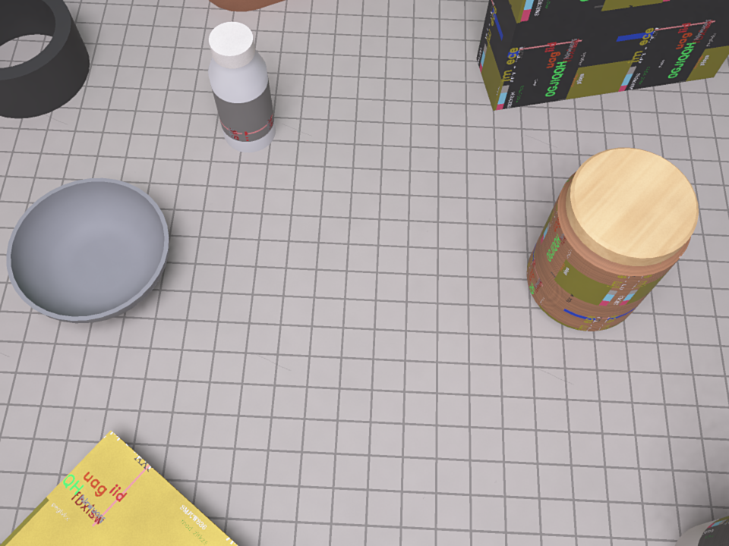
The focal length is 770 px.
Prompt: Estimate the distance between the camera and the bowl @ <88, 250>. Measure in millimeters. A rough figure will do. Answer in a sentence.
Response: Its depth is about 574 millimetres.

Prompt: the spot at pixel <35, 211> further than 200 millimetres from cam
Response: Yes

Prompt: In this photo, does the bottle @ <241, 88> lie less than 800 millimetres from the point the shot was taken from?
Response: Yes

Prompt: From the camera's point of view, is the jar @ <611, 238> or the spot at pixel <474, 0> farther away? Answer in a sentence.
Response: The spot at pixel <474, 0> is the farther one.

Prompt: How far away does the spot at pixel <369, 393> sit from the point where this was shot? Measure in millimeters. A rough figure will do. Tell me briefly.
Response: 535 millimetres from the camera.

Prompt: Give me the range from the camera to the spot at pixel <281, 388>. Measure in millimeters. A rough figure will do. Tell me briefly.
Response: Roughly 536 millimetres from the viewpoint.

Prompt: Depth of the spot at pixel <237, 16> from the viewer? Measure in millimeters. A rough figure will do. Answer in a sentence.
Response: It's about 676 millimetres away.

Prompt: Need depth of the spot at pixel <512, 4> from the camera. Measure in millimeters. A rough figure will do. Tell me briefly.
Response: Estimated at 546 millimetres.

